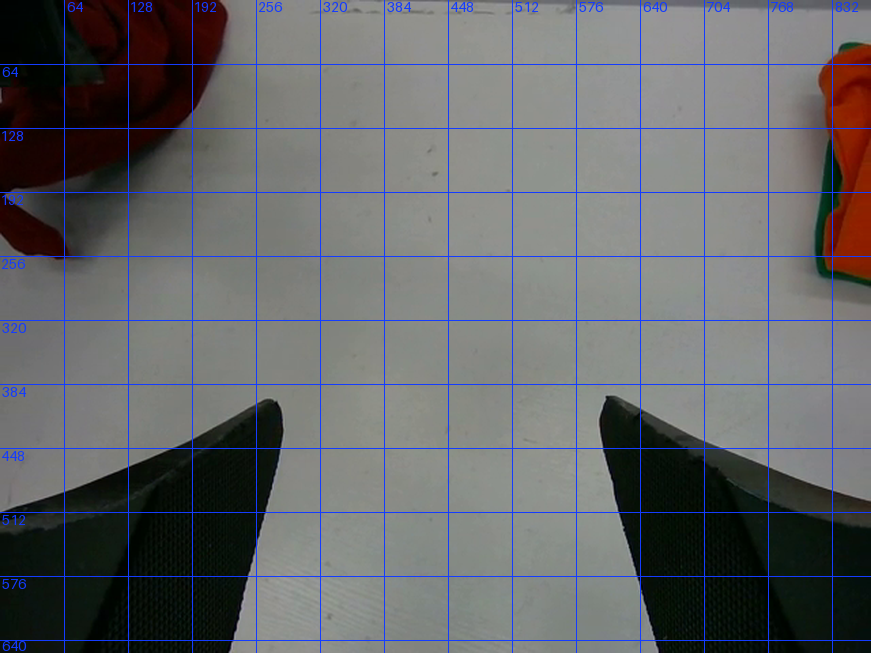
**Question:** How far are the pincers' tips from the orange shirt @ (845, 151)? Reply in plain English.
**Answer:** The orange shirt @ (845, 151) sits 395mm from the gripper's fingertips.

